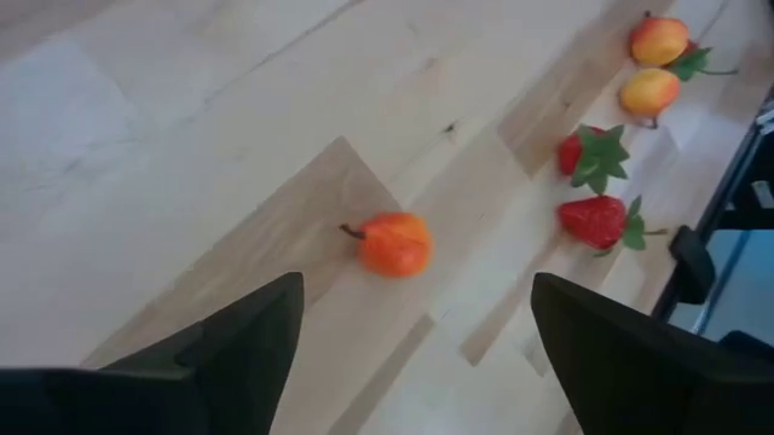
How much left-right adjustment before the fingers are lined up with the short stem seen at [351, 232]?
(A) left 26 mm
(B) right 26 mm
A
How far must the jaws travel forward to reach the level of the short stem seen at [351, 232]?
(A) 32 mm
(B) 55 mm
B
